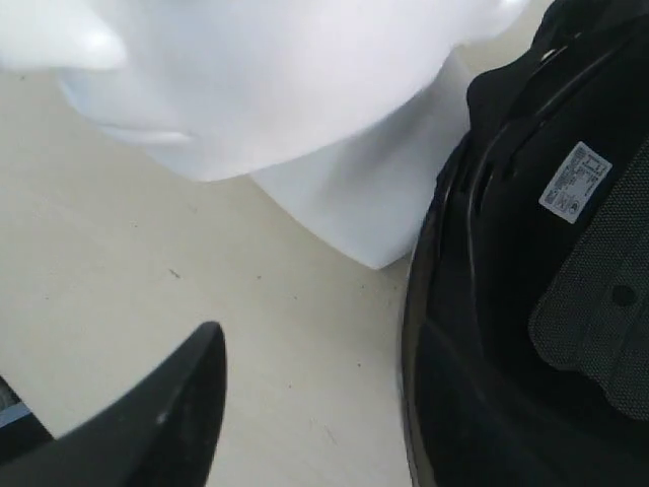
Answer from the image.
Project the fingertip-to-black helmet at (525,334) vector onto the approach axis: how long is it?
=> 13.5 centimetres
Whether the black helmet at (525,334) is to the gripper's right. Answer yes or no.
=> yes
